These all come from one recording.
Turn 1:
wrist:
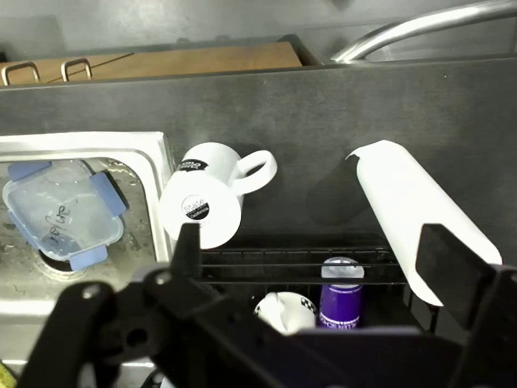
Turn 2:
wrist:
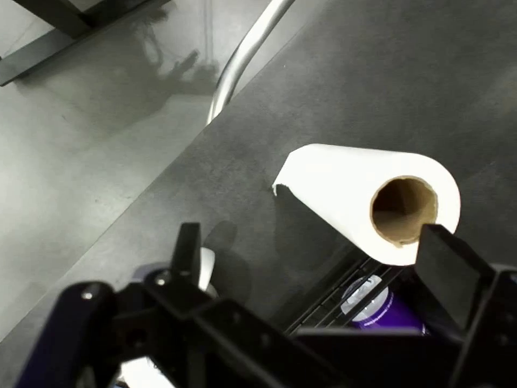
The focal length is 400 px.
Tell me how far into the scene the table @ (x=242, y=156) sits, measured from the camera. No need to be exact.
43 centimetres
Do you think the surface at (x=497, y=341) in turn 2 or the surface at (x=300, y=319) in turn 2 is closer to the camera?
the surface at (x=497, y=341) in turn 2
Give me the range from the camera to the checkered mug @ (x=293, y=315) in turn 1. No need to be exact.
48 centimetres
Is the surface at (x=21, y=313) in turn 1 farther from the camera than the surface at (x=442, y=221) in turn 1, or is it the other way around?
the surface at (x=21, y=313) in turn 1
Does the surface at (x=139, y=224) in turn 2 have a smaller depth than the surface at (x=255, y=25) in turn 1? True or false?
true
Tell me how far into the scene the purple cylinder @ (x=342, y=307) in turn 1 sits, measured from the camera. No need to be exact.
46 centimetres
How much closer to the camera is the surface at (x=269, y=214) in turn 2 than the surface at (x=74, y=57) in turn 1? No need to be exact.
86 centimetres
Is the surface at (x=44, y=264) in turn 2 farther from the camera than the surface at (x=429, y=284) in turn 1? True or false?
true
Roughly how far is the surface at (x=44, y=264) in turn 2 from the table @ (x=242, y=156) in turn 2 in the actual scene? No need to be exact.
116 centimetres
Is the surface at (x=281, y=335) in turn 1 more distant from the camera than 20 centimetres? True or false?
false
